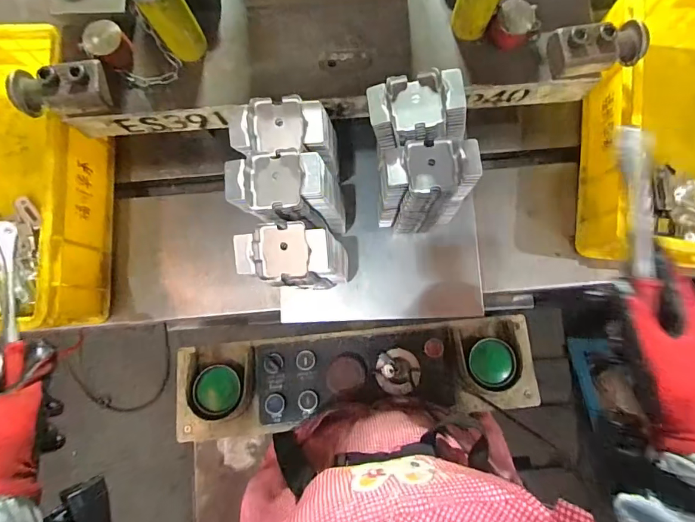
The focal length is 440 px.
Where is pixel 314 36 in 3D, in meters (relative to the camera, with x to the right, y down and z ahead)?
(-0.036, -0.251, 0.489)

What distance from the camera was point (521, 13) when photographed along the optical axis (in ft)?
1.468

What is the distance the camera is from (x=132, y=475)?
1.521 meters

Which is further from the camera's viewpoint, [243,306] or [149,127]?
[243,306]

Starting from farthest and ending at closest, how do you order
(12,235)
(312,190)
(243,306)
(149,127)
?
1. (243,306)
2. (149,127)
3. (12,235)
4. (312,190)

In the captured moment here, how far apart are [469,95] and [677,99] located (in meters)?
0.346

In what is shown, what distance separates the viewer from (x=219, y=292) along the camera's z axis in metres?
0.585

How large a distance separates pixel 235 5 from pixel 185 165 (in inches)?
8.71

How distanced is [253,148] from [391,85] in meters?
0.148

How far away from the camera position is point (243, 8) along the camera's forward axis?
50.0cm

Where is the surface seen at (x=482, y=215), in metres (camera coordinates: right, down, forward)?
(0.188, -0.062, 0.597)

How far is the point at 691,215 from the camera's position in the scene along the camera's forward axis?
0.517 metres

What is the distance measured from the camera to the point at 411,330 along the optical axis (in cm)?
70.2

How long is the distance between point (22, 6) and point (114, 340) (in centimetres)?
106.5

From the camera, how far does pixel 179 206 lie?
1.928 feet

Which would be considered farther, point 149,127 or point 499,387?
point 499,387

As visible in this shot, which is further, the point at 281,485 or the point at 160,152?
the point at 160,152

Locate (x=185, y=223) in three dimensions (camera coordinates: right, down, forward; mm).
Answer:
(-213, -50, 590)

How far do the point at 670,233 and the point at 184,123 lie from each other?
24.36 inches

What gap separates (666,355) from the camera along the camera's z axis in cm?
32.0

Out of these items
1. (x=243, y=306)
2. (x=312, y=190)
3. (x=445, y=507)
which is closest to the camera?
(x=445, y=507)

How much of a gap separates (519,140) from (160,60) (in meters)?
0.463

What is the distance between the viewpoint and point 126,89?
1.608ft
